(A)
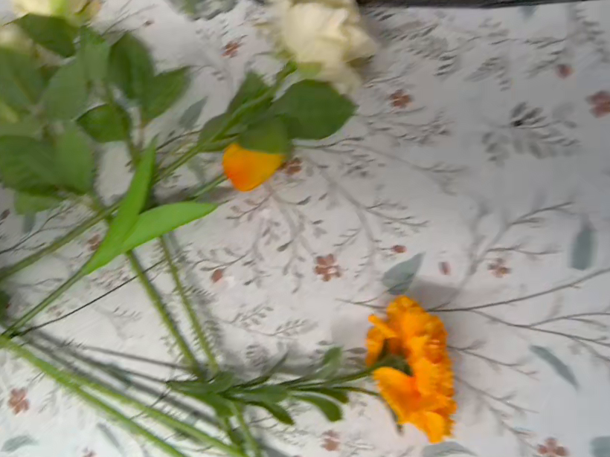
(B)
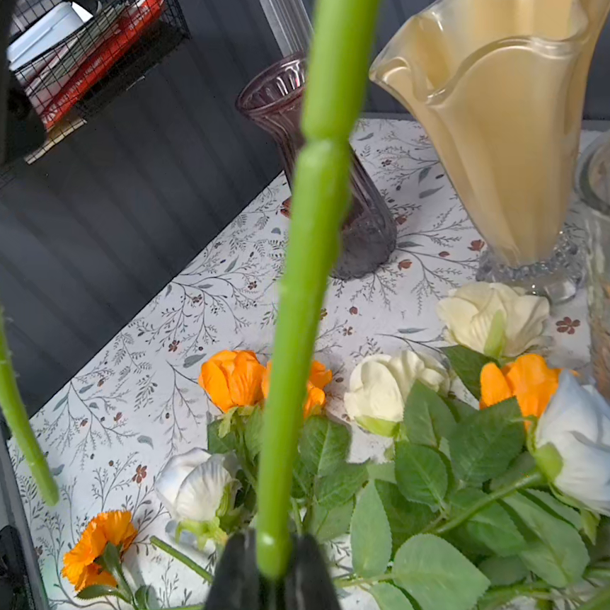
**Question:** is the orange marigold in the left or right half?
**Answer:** Left

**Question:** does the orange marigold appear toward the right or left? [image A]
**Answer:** Right

